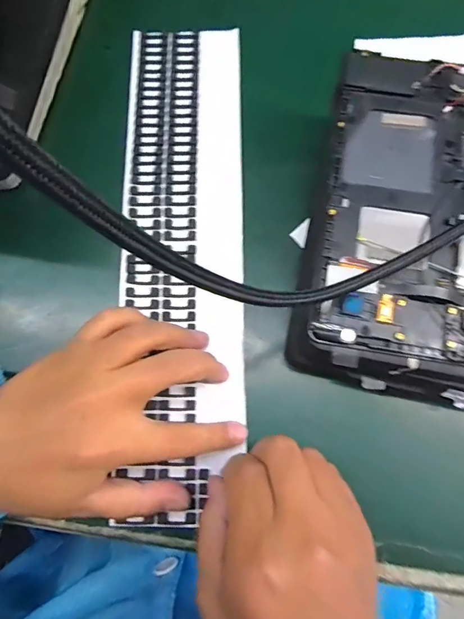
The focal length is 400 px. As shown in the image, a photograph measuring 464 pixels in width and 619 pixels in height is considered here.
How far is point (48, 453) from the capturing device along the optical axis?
173 millimetres

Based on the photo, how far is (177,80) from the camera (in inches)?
10.43

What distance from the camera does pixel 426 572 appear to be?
196 millimetres

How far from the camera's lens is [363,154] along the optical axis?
19.1 cm

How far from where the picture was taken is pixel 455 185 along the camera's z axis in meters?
0.186

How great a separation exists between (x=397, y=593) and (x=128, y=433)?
0.464 metres

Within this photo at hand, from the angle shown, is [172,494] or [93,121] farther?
[93,121]

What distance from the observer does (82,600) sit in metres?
0.286

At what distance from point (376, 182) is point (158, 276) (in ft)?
0.412

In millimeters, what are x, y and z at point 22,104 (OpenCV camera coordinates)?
(-118, -115, 227)

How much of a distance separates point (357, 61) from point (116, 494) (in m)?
0.241

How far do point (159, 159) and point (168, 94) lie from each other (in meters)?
0.049

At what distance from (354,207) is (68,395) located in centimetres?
15.6

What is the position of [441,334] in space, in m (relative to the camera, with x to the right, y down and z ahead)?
(0.088, 0.011, 0.169)

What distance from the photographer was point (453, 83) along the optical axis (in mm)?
197

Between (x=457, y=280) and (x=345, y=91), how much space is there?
0.350 feet

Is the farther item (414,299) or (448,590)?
(448,590)

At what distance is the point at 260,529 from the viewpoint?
14.8 cm

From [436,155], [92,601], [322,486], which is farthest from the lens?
[92,601]

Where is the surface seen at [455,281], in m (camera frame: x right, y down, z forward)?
(0.097, -0.012, 0.175)

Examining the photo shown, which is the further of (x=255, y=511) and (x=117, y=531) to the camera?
(x=117, y=531)

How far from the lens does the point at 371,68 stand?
0.657 feet

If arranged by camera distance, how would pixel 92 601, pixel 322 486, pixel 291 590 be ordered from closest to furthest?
pixel 291 590
pixel 322 486
pixel 92 601
